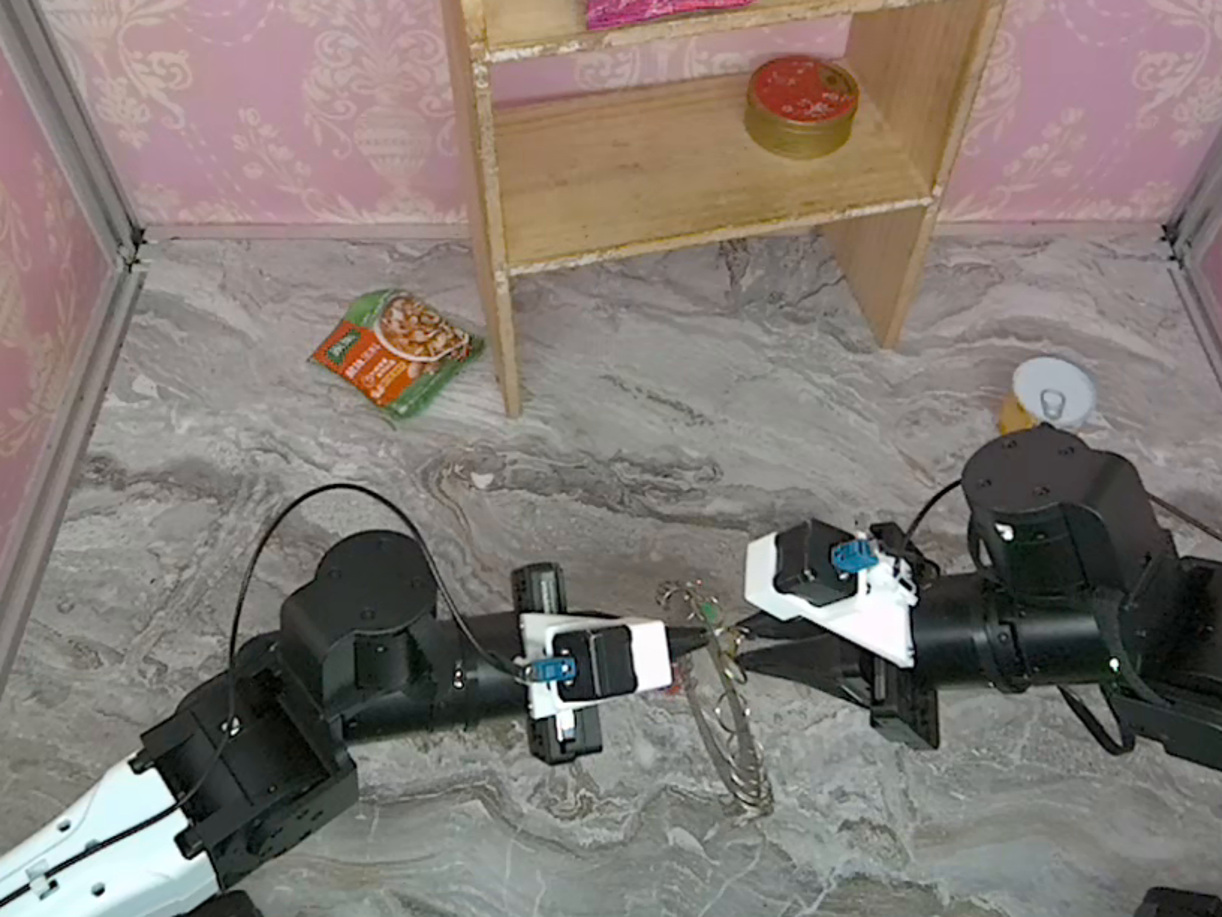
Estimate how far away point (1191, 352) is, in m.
1.13
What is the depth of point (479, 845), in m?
0.83
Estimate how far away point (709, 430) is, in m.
1.07
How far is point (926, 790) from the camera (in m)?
0.85
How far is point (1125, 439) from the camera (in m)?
1.06
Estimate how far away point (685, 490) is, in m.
1.02
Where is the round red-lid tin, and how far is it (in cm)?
(795, 107), 98.6 cm
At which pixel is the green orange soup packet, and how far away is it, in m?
(396, 351), 1.111 m
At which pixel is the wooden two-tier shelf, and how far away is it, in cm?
(610, 180), 98.5 cm
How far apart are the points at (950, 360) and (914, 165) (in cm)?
23.9
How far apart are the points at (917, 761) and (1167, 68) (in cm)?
72.4
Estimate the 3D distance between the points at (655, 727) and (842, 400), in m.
0.38
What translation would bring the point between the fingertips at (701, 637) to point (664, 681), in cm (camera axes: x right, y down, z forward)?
-2.7, -0.9, -10.7
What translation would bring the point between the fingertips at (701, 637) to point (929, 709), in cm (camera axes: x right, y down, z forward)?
11.2, 2.2, -5.5
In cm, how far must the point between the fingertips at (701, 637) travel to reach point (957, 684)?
14.3
